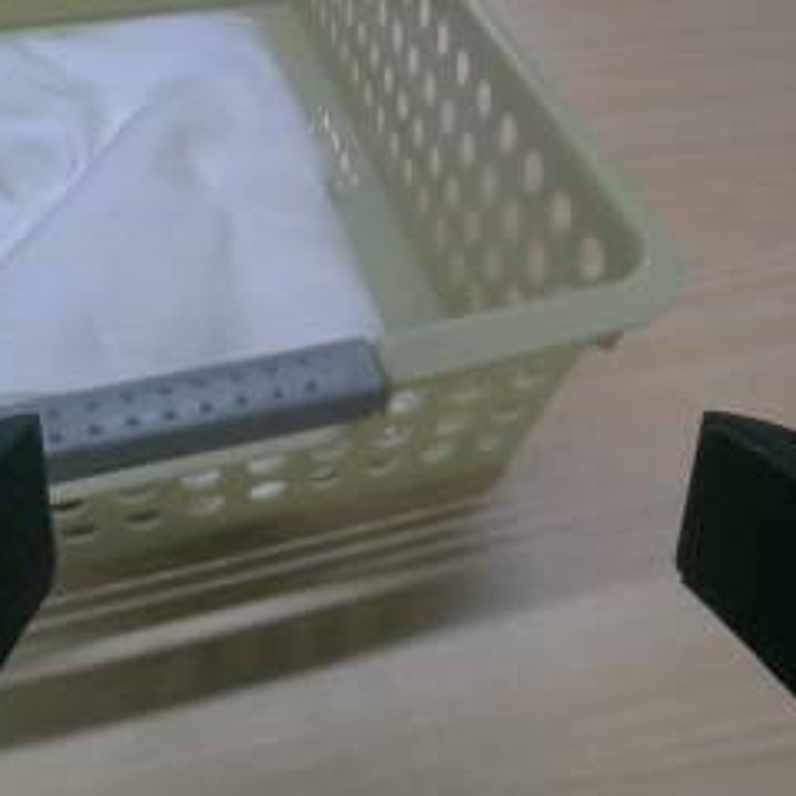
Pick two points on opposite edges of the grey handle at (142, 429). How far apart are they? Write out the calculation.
Actual span: about 1.3 cm
Opposite edges: (134, 383), (149, 461)
Span in the image = sqrt((149 - 134)^2 + (461 - 383)^2) = 79 px
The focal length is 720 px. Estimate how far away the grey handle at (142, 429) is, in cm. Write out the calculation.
Depth = focal length * actual span / span in the image = 720 * 1.3 / 79 = 11.8 cm
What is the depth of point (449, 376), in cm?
12.5
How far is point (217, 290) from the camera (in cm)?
20.1
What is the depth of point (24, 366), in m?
0.162
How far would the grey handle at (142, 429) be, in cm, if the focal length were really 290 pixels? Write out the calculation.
Depth = focal length * actual span / span in the image = 290 * 1.3 / 79 = 4.8 cm
